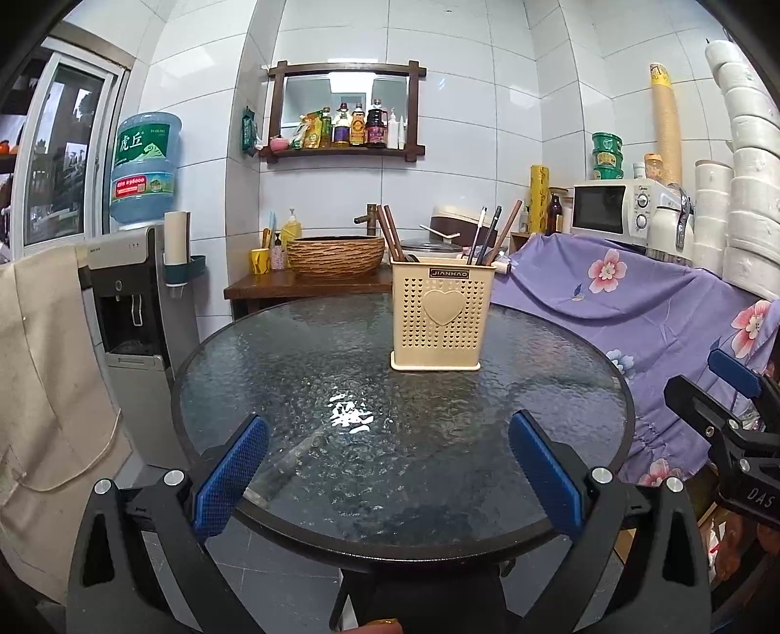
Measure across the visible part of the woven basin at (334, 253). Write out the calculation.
Physical size ≈ 14.3 cm
Opposite edges: (335, 236), (335, 277)
Size in the image = 277 - 236 = 41 px
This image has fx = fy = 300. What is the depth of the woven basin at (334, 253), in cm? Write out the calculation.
Depth = focal length · physical size / size in the image = 300 · 14.3 / 41 = 104.6 cm
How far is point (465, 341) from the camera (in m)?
0.417
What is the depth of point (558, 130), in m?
1.123
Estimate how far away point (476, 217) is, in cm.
121.5
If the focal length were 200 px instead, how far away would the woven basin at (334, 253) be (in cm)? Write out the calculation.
Depth = focal length · physical size / size in the image = 200 · 14.3 / 41 = 69.8 cm
